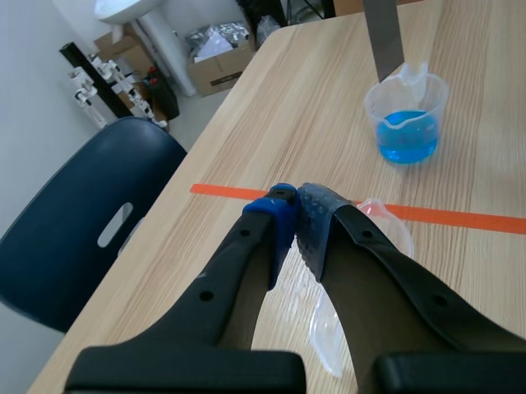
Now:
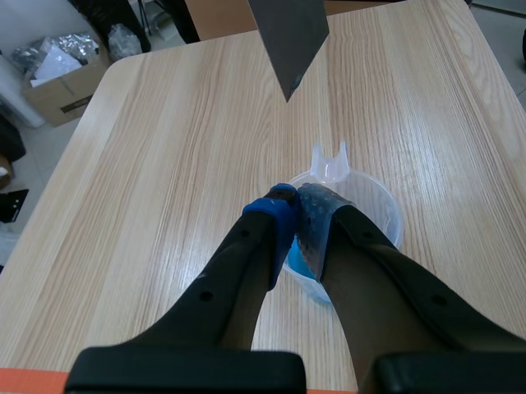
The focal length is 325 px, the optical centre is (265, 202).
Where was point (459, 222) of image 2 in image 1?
[503, 130]
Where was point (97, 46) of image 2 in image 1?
[247, 33]
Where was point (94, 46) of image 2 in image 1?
[245, 33]
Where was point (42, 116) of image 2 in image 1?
[195, 88]
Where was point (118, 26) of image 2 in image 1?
[267, 17]
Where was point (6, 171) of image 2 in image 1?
[165, 124]
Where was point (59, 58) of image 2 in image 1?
[217, 41]
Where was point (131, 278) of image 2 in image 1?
[272, 149]
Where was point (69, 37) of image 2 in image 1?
[228, 25]
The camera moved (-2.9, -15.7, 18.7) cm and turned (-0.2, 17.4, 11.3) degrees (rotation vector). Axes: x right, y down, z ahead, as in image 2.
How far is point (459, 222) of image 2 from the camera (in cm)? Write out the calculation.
In image 1: (503, 130)
Lens distortion: small
Corrected for the turn = (503, 130) rotated by (0.2, -17.4, -11.3) degrees = (361, 109)
Shift in y = 109 - 222 = -113 px
Pixels from centre = 109 - 202 = -93 px
Depth = (focal length · move down - pixels from centre · move ahead) / shift = (325 · (-15.7) - (-93) · 18.7) / (-113) = (-5102.5 - (-1739.1)) / (-113) = -3363.4 / (-113) = 29.8 cm
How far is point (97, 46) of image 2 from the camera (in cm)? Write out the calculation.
In image 1: (247, 33)
Lens distortion: small
Corrected for the turn = (247, 33) rotated by (0.2, -17.4, -11.3) degrees = (106, 35)
Shift in y = 35 - 46 = -11 px
Pixels from centre = 35 - 202 = -167 px
Depth = (focal length · move down - pixels from centre · move ahead) / shift = (325 · (-15.7) - (-167) · 18.7) / (-11) = (-5102.5 - (-3122.9)) / (-11) = -1979.6 / (-11) = 180.0 cm
